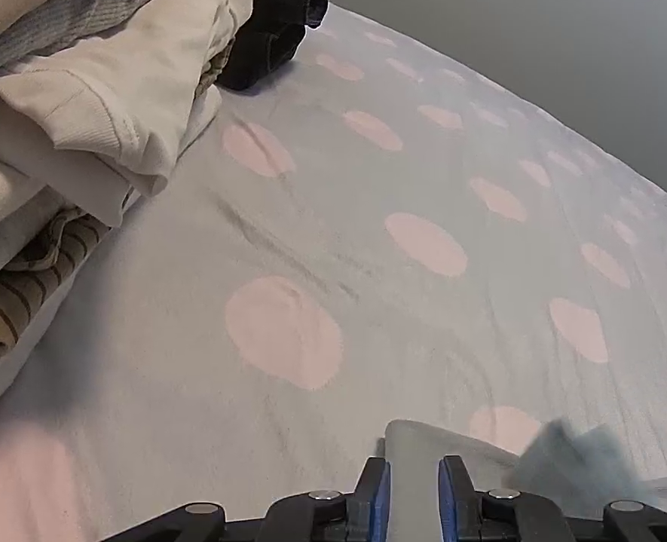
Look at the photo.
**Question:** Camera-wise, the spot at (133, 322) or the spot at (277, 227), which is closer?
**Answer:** the spot at (133, 322)

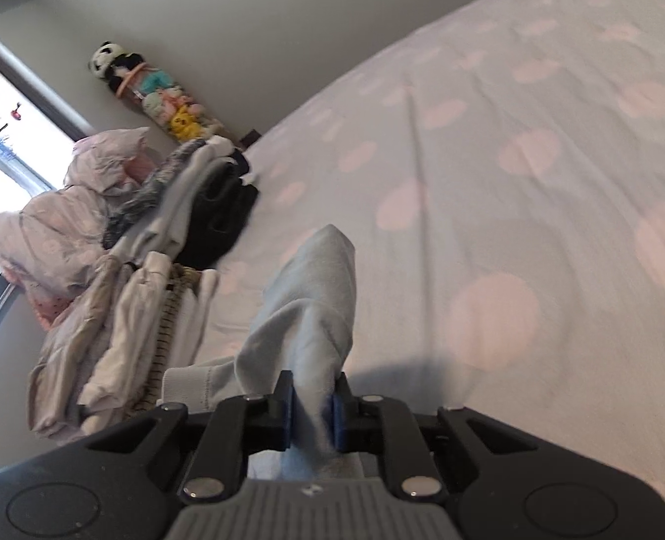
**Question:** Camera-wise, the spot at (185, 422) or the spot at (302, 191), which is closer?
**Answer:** the spot at (185, 422)

